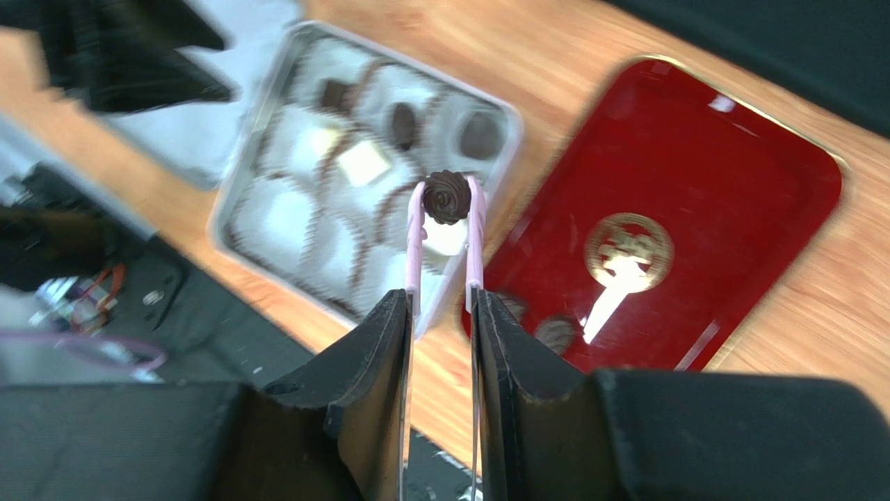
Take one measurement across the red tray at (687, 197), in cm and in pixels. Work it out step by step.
Physical size ≈ 16.3 cm
Edge pixels: (562, 156), (757, 301)
Apparent size = √((757 − 562)² + (301 − 156)²) = 243 px
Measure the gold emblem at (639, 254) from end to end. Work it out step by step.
Physical size ≈ 5.9 cm
Edge pixels: (587, 242), (670, 262)
Apparent size = √((670 − 587)² + (262 − 242)²) = 85 px
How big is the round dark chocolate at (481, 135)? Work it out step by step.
Physical size ≈ 3.4 cm
Edge pixels: (479, 159), (484, 112)
Apparent size = √((484 − 479)² + (159 − 112)²) = 47 px
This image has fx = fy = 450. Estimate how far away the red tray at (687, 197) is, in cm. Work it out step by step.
Distance = focal length × physical size ÷ apparent size = 450 × 16.3 ÷ 243 = 30.2 cm
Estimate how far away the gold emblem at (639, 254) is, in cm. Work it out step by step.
Distance = focal length × physical size ÷ apparent size = 450 × 5.9 ÷ 85 = 31.2 cm
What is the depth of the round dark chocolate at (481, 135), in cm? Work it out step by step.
Distance = focal length × physical size ÷ apparent size = 450 × 3.4 ÷ 47 = 32.6 cm
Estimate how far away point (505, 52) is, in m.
0.338
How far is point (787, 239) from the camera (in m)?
0.295
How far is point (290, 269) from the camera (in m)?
0.351
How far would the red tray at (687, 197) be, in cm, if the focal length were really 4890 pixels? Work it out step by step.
Distance = focal length × physical size ÷ apparent size = 4890 × 16.3 ÷ 243 = 328.0 cm
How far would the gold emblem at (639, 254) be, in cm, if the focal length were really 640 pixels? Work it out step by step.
Distance = focal length × physical size ÷ apparent size = 640 × 5.9 ÷ 85 = 44.4 cm
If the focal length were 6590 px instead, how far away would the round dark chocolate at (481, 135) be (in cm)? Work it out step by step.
Distance = focal length × physical size ÷ apparent size = 6590 × 3.4 ÷ 47 = 476.7 cm
